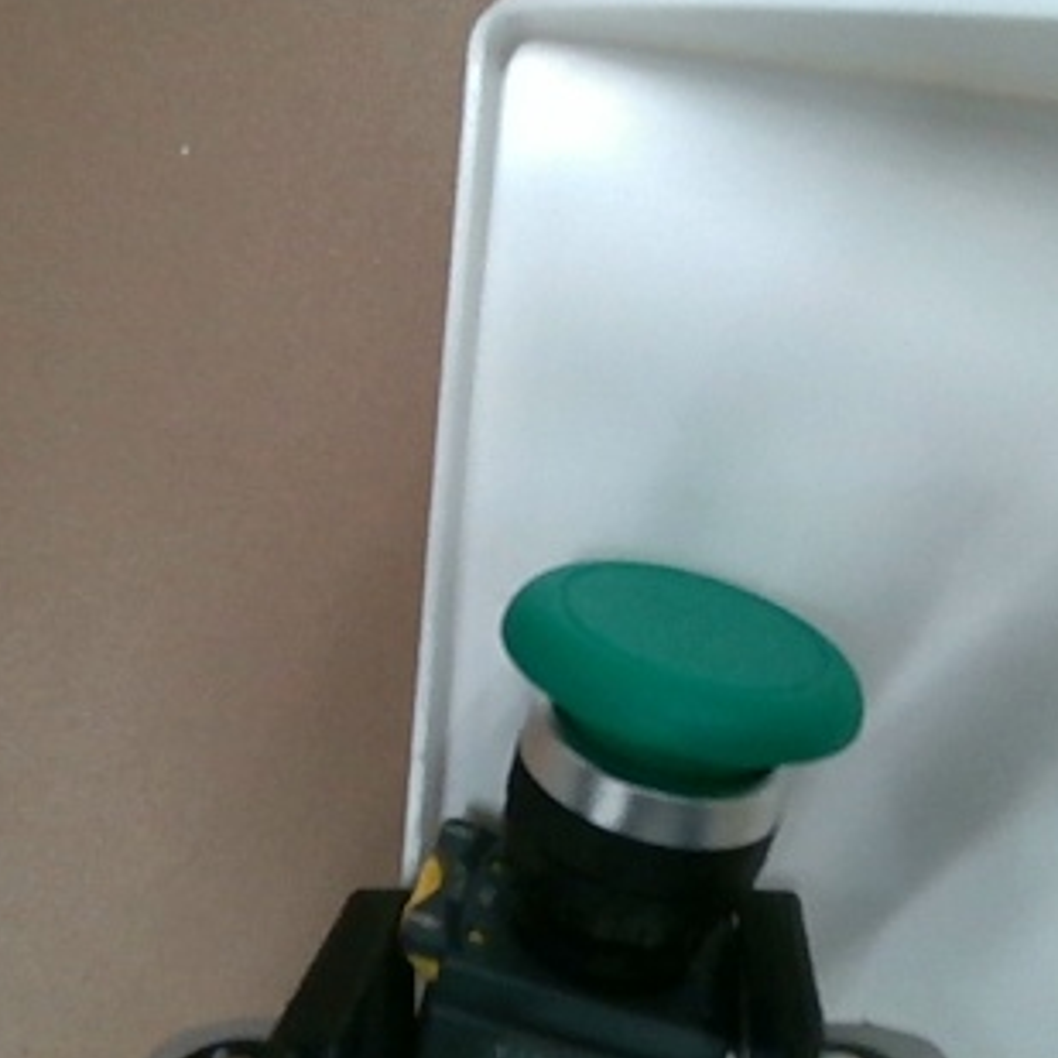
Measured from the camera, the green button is 134 mm away.
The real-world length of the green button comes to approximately 38 mm.
